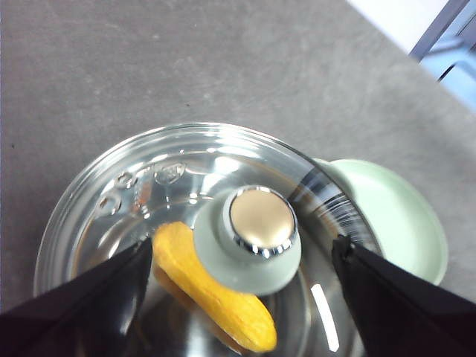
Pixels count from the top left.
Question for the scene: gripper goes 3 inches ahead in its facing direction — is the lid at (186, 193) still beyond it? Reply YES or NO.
YES
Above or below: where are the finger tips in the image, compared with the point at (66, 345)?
above
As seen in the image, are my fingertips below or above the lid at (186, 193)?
below
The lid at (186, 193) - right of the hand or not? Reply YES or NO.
NO
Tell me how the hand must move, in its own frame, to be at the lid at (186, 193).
left: 2.2 inches, down: 2.2 inches and forward: 7.4 inches
